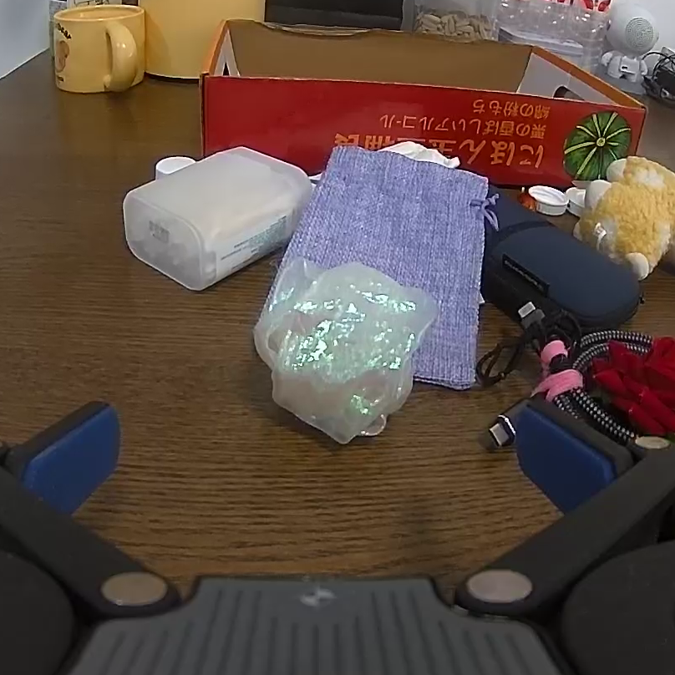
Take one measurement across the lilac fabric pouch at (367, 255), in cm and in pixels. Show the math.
Real size: about 9.6 cm
Endpoints: (293, 237), (479, 284)
Apparent size = sqrt((479 - 293)^2 + (284 - 237)^2) = 192 px
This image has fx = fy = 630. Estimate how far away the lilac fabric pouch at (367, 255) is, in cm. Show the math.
Depth = focal length * real size / apparent size = 630 * 9.6 / 192 = 31.5 cm
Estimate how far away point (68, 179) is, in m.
0.409
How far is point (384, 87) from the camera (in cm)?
39.6
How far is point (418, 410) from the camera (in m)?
0.249
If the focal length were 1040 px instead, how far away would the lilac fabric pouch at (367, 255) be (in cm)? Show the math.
Depth = focal length * real size / apparent size = 1040 * 9.6 / 192 = 52.0 cm
